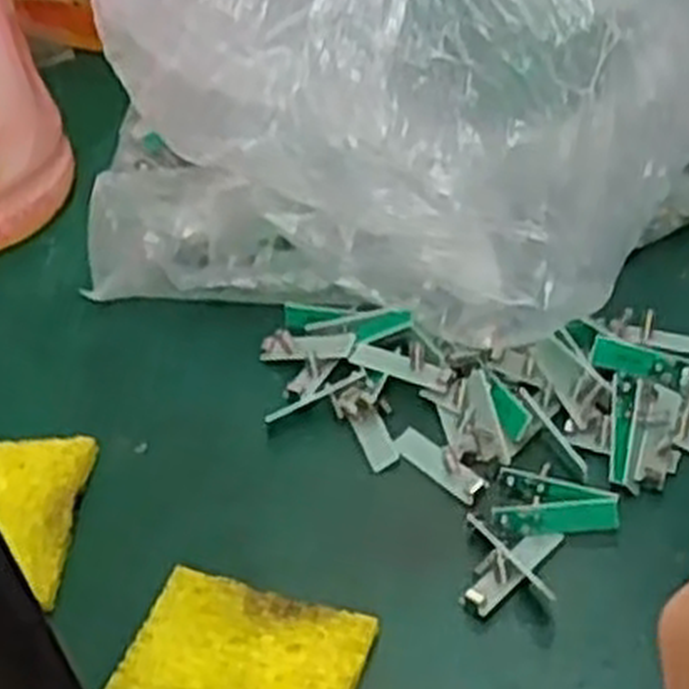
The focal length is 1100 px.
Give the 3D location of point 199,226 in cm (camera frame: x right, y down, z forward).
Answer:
(-4.7, -3.9, 36.4)

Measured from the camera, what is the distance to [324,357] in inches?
13.13

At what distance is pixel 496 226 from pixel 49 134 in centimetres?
18.4

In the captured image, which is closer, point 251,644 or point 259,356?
point 251,644

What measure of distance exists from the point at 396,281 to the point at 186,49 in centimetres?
8.9

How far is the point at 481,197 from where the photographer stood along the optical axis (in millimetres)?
286

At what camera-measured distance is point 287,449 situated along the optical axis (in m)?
0.322

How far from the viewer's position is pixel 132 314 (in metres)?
0.366

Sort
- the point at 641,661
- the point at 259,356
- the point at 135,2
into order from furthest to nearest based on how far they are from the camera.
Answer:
the point at 259,356, the point at 135,2, the point at 641,661

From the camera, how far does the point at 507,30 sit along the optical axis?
0.272 m

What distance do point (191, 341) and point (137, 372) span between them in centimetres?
1.9

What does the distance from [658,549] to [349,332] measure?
113mm

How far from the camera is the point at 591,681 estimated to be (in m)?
0.254

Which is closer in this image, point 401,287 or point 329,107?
point 329,107

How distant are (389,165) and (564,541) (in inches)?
4.21

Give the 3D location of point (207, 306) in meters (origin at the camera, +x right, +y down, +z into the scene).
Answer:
(-0.044, -0.012, 0.358)

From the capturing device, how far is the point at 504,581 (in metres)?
0.273

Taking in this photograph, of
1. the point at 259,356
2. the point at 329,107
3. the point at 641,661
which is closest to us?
the point at 641,661

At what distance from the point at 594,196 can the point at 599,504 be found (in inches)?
3.27

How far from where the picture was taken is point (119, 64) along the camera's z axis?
1.078ft

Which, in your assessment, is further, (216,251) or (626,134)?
(216,251)

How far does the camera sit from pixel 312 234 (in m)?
0.326

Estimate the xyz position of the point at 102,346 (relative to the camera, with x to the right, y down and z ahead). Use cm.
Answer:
(-7.8, 0.1, 36.2)
